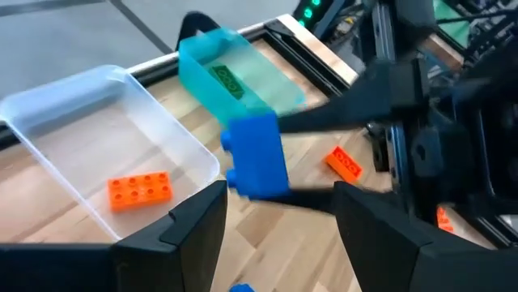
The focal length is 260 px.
Question: Which vertical way does the arm shift, in its camera's picture, to aim straight at the blue block seen at (x=251, y=139)?
Answer: up

Question: Compared with the jaws, is the blue block seen at (x=251, y=139) on the left or the right?
Answer: left

Question: If the end effector travels 7 cm straight along where it's pointed, does it stop short of the blue block seen at (x=251, y=139)?
Answer: no

